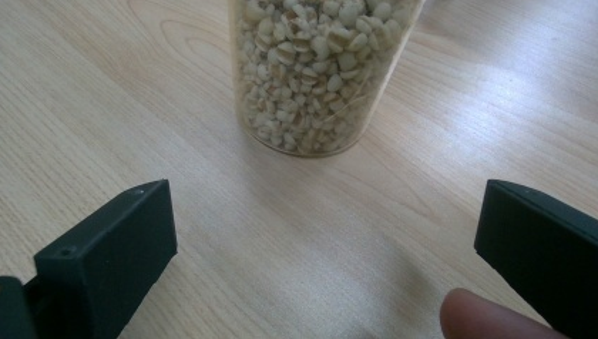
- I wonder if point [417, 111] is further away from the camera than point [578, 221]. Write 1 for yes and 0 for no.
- 1
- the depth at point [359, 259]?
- about 0.122 m
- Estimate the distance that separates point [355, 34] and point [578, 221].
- about 0.076 m
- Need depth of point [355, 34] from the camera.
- about 0.098 m
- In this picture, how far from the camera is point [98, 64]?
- about 0.165 m
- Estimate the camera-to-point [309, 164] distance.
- about 0.145 m
